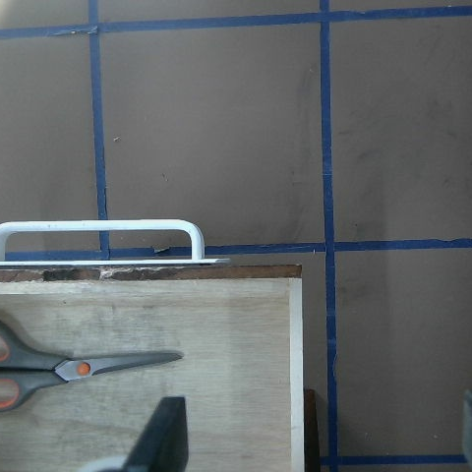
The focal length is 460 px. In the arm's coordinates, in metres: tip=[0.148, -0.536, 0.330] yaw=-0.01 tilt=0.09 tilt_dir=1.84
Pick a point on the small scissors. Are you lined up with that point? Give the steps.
Small scissors: pixel (12, 371)
Where the gripper would land: (310, 287)
Offset right in the picture ≈ -0.248 m
Offset up in the picture ≈ -0.048 m
Picture right, in the arm's axes = (cos(yaw), sin(yaw)) = (cos(-0.01), sin(-0.01)) = (1.000, -0.010)
Picture up, in the arm's axes = (-sin(yaw), cos(yaw)) = (0.010, 1.000)
Move = offset right × picture right + offset up × picture up = -0.248 × (1.000, -0.010) + (-0.048) × (0.010, 1.000) = (-0.248, -0.046) m
Target = tip + move = (0.148, -0.536) + (-0.248, -0.046) = (-0.100, -0.582) m
Length of the move = √((-0.248)² + (-0.046)²) = 0.252 m
Lined up (within 0.02 m)? 0.252 ≥ 0.02, so no
